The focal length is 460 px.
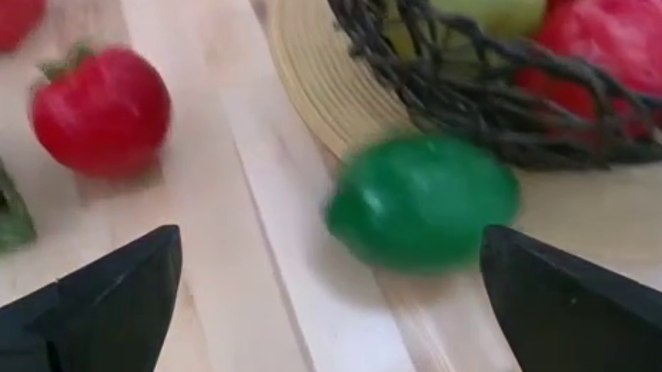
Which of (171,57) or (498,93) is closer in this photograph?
(498,93)

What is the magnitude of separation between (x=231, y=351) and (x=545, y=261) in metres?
0.162

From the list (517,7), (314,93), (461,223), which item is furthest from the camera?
(314,93)

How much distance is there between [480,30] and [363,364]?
5.89 inches

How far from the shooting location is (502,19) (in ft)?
0.779

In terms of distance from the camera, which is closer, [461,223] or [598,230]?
[461,223]

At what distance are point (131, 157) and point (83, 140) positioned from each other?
24mm

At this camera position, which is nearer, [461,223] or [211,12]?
[461,223]

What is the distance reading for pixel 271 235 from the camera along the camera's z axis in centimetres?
24.0

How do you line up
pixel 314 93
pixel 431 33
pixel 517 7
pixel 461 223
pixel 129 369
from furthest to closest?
pixel 314 93 → pixel 517 7 → pixel 461 223 → pixel 431 33 → pixel 129 369

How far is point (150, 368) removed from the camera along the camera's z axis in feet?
0.289

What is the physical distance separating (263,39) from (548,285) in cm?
26.5

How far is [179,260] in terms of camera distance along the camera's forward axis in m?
0.103

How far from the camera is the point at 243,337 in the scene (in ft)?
0.702

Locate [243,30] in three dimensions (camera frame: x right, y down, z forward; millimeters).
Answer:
(-61, -107, 309)

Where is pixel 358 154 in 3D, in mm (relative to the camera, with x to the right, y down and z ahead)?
(12, -15, 218)

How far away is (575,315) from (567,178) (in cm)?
21.9

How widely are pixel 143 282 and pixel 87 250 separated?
0.553 ft

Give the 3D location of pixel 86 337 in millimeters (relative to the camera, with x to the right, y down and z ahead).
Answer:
(-36, 22, 65)

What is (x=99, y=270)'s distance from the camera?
0.077 metres

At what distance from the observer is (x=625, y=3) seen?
221 millimetres

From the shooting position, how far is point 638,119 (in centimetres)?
16.7

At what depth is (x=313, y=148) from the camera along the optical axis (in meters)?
0.269
